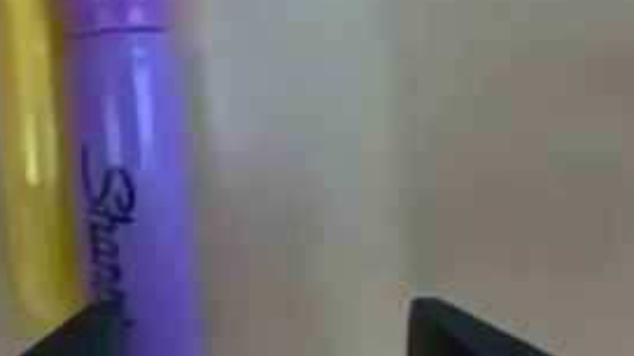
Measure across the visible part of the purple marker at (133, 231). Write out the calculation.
Actual size: about 1.5 cm
Edge pixels: (85, 236), (189, 226)
Size in the image = sqrt((189 - 85)^2 + (236 - 226)^2) = 104 px
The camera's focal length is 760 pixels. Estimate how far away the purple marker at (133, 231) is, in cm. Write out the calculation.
Distance = focal length * actual size / size in the image = 760 * 1.5 / 104 = 11.0 cm
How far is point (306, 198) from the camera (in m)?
0.121
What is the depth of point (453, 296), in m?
0.120
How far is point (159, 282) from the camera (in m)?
0.111
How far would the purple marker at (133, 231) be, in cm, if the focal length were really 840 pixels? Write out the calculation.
Distance = focal length * actual size / size in the image = 840 * 1.5 / 104 = 12.1 cm
